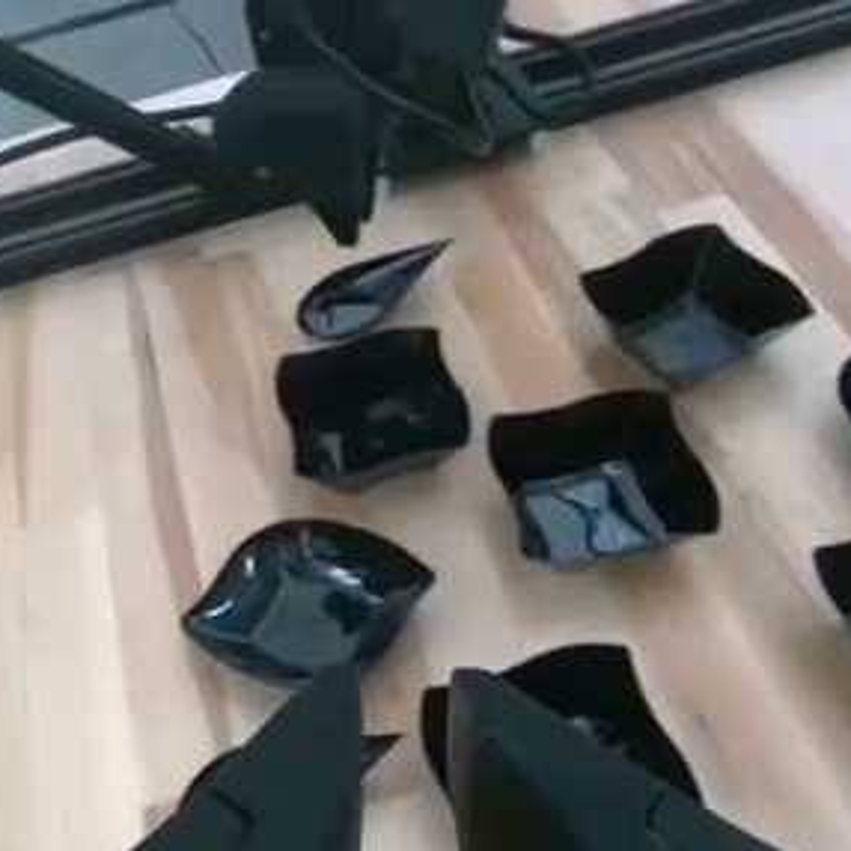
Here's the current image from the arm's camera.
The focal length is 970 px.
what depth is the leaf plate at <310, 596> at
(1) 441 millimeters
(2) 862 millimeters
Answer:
(1) 441 millimeters
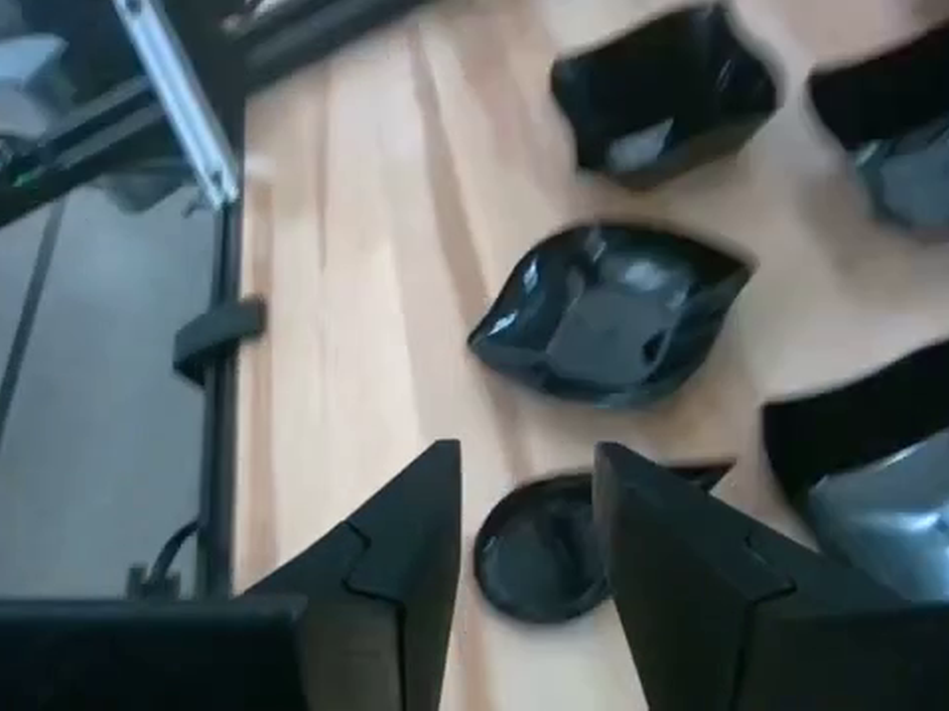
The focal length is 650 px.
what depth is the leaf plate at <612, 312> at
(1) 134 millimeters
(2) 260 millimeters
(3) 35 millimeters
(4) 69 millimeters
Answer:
(2) 260 millimeters
